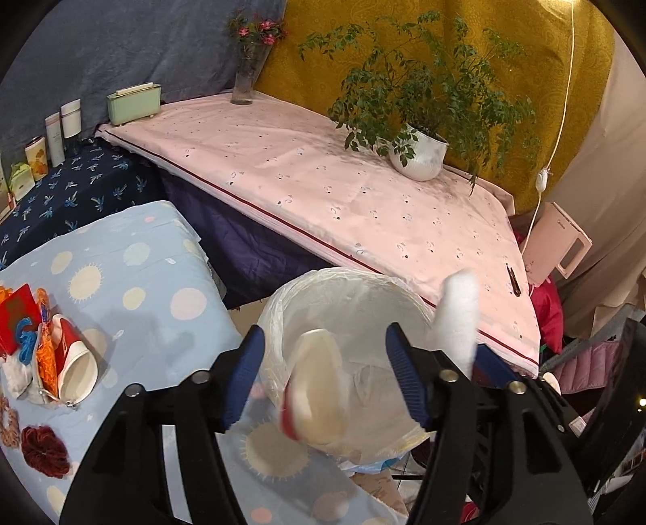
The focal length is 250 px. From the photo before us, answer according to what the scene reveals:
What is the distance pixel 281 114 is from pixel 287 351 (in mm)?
851

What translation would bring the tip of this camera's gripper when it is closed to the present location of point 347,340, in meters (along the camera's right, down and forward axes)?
(0.043, 0.110, 0.313)

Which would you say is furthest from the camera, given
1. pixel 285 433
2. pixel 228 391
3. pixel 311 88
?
pixel 311 88

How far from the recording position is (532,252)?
21.54 inches

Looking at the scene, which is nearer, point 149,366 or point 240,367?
point 240,367

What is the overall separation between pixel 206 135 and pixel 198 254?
39.3 cm

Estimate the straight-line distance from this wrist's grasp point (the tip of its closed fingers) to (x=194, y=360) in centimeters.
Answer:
18.1

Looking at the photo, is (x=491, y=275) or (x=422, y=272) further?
(x=491, y=275)

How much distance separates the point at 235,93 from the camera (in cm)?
81.3

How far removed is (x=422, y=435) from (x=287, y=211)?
0.358 meters

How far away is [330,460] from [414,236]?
0.381 m

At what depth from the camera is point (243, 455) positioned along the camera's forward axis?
17.1 cm

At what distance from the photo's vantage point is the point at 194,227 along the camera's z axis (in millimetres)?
719

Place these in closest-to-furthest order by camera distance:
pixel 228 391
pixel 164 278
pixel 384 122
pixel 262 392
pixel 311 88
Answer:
pixel 228 391 → pixel 262 392 → pixel 164 278 → pixel 384 122 → pixel 311 88

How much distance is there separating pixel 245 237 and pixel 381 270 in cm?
44.1

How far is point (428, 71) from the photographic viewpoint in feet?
1.379

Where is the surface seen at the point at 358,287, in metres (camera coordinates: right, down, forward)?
(0.051, 0.038, 0.363)

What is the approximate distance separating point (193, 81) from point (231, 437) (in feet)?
3.946

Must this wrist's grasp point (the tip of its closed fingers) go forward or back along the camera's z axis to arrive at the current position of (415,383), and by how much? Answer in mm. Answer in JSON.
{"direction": "back", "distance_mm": 52}

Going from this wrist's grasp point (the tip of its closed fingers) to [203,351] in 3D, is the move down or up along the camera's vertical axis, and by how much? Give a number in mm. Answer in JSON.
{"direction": "down", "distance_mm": 63}

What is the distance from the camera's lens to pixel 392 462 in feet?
0.799

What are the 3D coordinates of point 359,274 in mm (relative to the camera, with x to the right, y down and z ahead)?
(51, 17, 348)

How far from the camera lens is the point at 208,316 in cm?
26.5

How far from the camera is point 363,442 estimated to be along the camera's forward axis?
0.652 ft

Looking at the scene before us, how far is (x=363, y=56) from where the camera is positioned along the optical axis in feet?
2.147

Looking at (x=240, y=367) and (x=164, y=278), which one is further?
(x=164, y=278)

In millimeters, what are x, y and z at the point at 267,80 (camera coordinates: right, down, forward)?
(-261, -829, 896)
